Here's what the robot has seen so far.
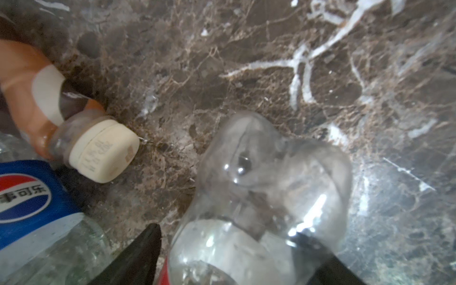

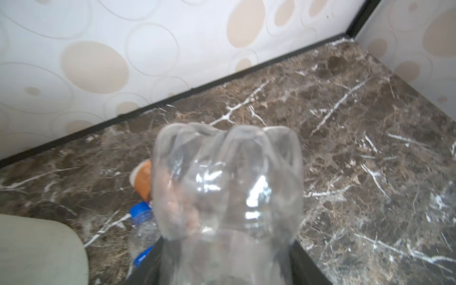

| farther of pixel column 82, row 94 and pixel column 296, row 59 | pixel column 296, row 59 |
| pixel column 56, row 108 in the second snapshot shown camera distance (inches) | 12.9 |
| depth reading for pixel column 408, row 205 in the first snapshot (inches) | 3.8 |
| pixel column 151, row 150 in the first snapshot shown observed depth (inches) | 4.3 |
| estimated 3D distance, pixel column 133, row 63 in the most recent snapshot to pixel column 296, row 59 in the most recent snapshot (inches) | 17.1 |
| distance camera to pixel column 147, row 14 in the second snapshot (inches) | 11.1 |
